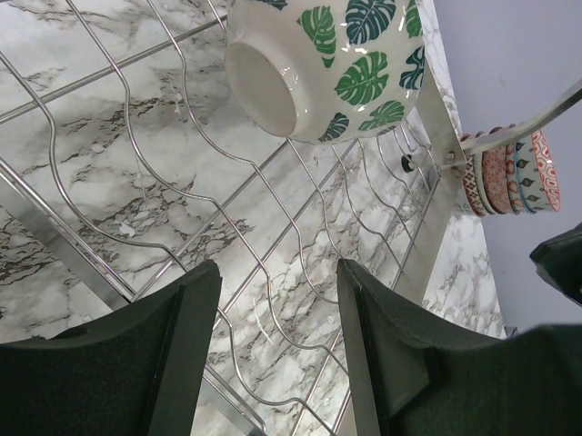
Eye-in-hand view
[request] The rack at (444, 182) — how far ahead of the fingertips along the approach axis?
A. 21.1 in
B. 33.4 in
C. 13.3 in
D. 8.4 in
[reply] D
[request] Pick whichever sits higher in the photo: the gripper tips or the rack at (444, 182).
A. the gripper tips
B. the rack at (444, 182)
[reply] B
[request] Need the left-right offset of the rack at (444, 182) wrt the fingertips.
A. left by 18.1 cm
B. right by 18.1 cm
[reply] B
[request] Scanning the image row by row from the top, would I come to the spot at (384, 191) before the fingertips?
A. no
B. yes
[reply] B
